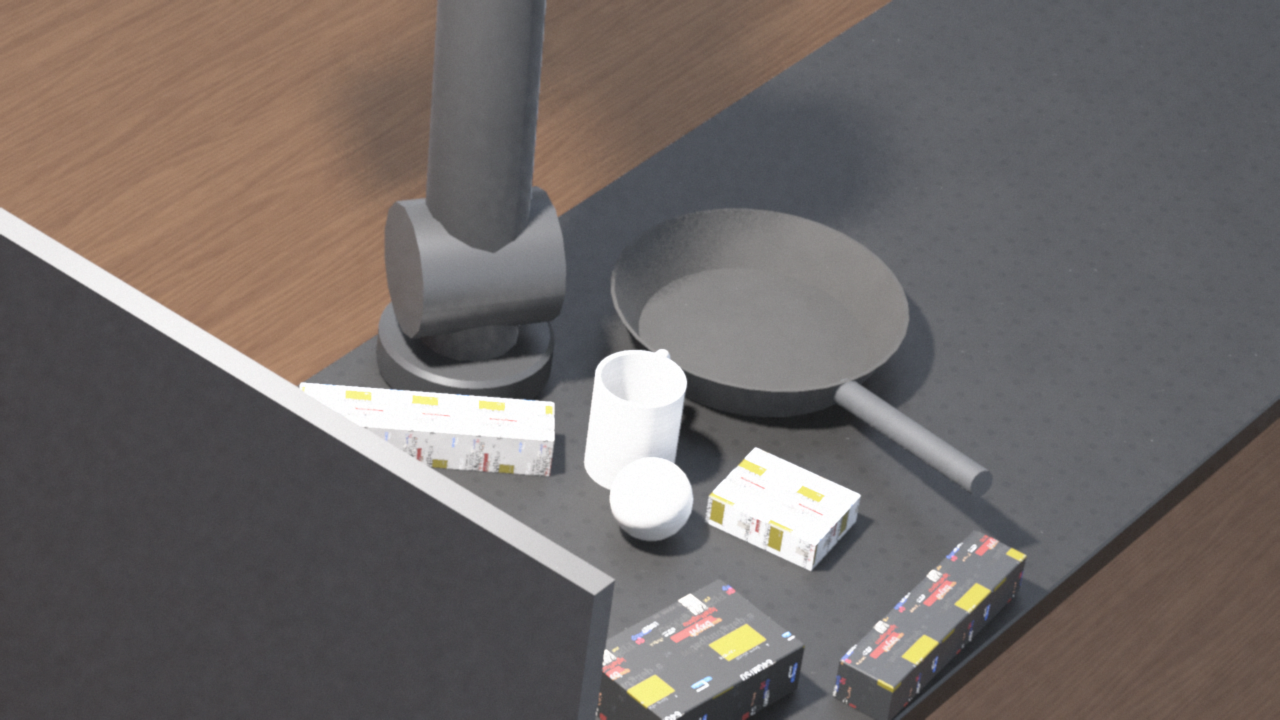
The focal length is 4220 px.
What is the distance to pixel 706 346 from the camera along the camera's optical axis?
3.374 m

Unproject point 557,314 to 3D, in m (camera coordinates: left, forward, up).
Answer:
(0.064, 3.264, 0.035)

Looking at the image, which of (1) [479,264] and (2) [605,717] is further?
(1) [479,264]

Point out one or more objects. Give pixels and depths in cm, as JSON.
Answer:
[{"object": "mug", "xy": [633, 413], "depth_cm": 317.7}, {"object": "pan", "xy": [775, 321], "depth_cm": 341.0}]

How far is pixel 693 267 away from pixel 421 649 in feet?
2.794

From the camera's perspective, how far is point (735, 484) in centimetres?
320.4

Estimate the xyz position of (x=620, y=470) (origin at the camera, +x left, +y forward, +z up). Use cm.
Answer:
(1.5, 321.2, -8.4)

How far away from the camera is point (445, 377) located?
10.683 ft

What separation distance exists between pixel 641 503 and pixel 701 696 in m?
0.209

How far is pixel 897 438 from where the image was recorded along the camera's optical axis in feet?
10.616

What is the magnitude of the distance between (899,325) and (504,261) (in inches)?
13.63

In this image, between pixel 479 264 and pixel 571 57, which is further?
pixel 571 57

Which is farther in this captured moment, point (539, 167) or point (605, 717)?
point (539, 167)

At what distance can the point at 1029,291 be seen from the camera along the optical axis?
3487 millimetres

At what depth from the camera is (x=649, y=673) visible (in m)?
3.000

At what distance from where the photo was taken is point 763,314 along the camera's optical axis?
341.6cm

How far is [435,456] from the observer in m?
3.216

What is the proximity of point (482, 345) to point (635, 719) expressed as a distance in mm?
403
